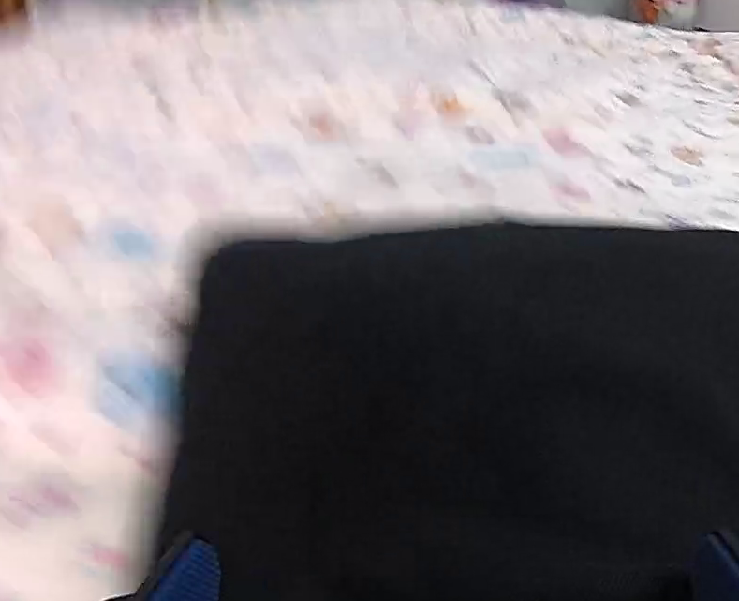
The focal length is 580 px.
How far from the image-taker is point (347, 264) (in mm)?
193

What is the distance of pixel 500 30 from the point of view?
941mm

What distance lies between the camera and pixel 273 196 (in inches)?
12.98

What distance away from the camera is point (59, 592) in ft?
0.423

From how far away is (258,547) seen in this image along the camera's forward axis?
13.2cm

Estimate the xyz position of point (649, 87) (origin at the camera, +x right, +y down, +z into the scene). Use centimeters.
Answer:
(36.7, -30.4, 68.5)

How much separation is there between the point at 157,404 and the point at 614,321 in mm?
156

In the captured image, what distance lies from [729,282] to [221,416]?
0.180 m

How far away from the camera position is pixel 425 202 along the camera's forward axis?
1.069 ft

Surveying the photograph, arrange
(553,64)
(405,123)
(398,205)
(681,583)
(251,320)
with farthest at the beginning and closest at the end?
(553,64) → (405,123) → (398,205) → (251,320) → (681,583)

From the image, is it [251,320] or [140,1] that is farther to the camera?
[140,1]

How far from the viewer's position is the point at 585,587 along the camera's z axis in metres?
0.112

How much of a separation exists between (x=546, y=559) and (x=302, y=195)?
0.257m

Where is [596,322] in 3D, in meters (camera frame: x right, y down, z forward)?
(0.069, 0.006, 0.167)

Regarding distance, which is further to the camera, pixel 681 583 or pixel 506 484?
pixel 506 484

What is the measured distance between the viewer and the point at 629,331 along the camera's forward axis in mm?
165

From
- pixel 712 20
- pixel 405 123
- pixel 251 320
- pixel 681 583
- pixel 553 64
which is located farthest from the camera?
pixel 712 20

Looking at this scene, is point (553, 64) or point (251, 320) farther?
point (553, 64)

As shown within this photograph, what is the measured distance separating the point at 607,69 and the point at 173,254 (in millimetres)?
699

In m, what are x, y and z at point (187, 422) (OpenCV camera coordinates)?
(-0.055, 0.034, 0.163)

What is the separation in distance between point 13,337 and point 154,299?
68 mm

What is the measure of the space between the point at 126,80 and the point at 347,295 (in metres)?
0.518

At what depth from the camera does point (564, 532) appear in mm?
123
